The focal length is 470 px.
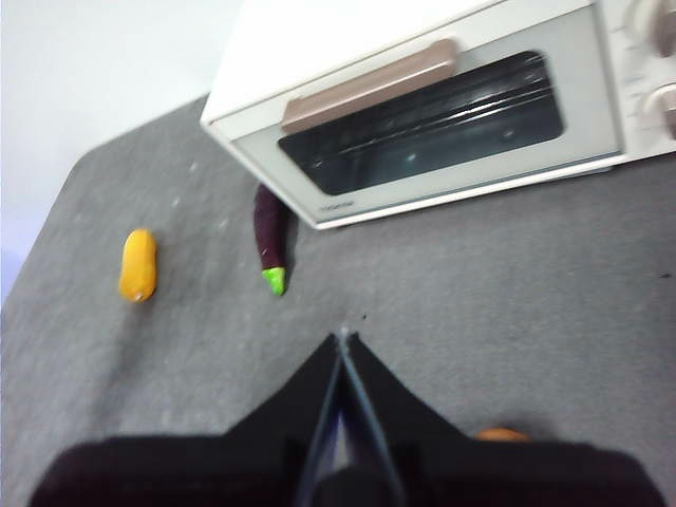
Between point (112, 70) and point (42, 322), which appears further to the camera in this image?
point (112, 70)

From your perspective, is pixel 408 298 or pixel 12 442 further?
pixel 12 442

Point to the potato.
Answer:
[499,433]

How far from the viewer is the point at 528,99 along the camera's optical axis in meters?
0.34

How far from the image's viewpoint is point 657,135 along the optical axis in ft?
1.14

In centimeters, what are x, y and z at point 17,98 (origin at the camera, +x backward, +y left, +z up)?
(-92.3, 63.8, 29.7)

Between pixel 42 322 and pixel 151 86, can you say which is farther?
pixel 151 86

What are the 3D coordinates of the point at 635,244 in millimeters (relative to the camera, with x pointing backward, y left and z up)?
(-366, -221, 6)

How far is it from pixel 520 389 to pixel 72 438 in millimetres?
533

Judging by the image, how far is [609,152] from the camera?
371 millimetres

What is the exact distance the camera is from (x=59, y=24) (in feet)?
2.55

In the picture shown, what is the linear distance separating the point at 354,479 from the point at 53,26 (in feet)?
3.07

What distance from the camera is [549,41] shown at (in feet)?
0.97

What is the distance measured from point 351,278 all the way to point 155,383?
10.59 inches

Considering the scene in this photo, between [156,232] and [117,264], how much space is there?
0.08 meters

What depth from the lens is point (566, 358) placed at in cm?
35.1

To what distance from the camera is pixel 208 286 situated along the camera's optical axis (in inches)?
23.51

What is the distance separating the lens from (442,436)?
8.0 cm
